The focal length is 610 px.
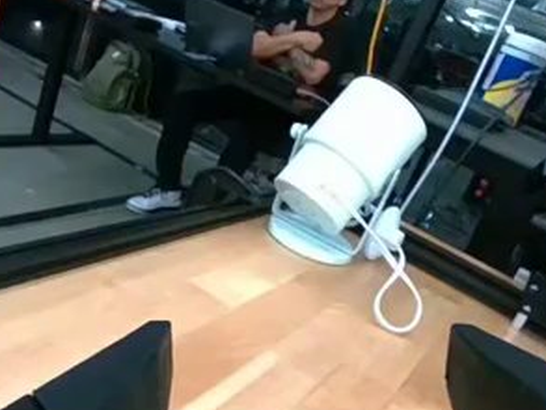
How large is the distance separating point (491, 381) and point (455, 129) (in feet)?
3.71

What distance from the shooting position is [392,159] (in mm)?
654

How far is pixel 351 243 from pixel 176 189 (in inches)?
86.91

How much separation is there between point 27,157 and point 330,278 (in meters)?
2.56

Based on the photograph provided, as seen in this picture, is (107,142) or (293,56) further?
(107,142)

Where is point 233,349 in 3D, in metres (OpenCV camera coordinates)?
(-0.029, 0.105, 0.434)

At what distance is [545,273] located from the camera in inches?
32.75

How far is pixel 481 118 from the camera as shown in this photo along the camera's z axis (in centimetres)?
128.4

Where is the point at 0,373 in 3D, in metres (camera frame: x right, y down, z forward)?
(-0.149, 0.092, 0.319)

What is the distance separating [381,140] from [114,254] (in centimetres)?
30.7

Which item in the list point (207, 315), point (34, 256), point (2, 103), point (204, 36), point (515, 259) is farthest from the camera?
point (2, 103)

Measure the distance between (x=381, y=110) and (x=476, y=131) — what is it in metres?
0.61

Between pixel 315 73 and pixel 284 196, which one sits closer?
pixel 284 196

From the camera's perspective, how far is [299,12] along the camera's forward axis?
284.2 cm

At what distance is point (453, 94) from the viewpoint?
1.37 metres

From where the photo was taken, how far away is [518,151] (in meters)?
1.16

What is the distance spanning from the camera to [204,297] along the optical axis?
488mm

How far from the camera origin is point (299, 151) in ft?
2.22

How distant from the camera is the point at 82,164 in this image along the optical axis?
9.971 ft

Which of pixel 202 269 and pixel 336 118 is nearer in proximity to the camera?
pixel 202 269

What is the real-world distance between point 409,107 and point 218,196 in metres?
0.23

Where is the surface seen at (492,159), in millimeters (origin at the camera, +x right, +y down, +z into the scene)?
(399, -82, 1118)

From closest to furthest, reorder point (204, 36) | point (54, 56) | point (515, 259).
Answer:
1. point (515, 259)
2. point (204, 36)
3. point (54, 56)
